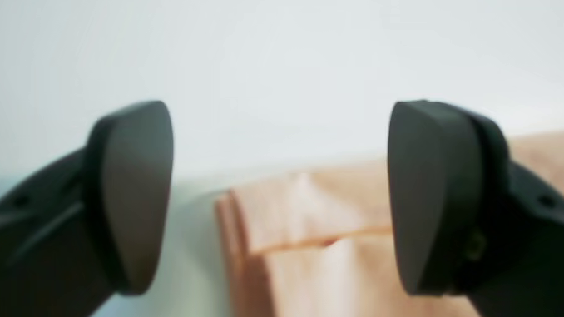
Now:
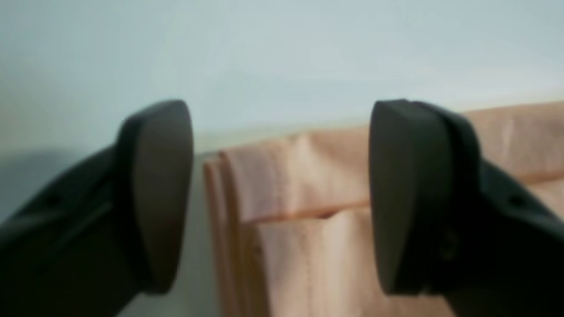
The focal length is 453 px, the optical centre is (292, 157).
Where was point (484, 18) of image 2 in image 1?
[467, 62]
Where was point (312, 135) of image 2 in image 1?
[312, 171]
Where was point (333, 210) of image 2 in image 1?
[334, 238]
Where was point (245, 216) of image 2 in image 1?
[254, 247]
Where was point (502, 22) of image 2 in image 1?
[483, 64]
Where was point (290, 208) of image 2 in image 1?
[294, 238]
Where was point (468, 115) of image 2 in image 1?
hidden
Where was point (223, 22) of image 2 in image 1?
[234, 76]
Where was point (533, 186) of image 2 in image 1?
hidden
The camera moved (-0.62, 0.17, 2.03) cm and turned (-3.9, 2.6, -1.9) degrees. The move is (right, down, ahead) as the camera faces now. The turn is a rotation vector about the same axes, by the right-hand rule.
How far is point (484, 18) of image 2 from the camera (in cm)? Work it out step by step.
Same point in image 1: (467, 62)
Lens distortion: small
With the camera's turn undone = (467, 62) rotated by (3.9, -2.6, 1.9) degrees = (450, 37)
Disparity in x = 450 - 484 = -34 px
Pixels from centre = 450 - 292 = 158 px
Depth = (focal length · move right - pixels from centre · move ahead) / disparity = (453 · (-0.62) - 158 · 2.03) / (-34) = (-280.86 - 320.74) / (-34) = -601.6 / (-34) = 17.7 cm
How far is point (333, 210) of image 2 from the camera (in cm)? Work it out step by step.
Same point in image 1: (334, 238)
Lens distortion: small
With the camera's turn undone = (334, 238) rotated by (3.9, -2.6, 1.9) degrees = (311, 207)
Disparity in x = 311 - 333 = -22 px
Pixels from centre = 311 - 292 = 19 px
Depth = (focal length · move right - pixels from centre · move ahead) / disparity = (453 · (-0.62) - 19 · 2.03) / (-22) = (-280.86 - 38.57) / (-22) = -319.43 / (-22) = 14.5 cm
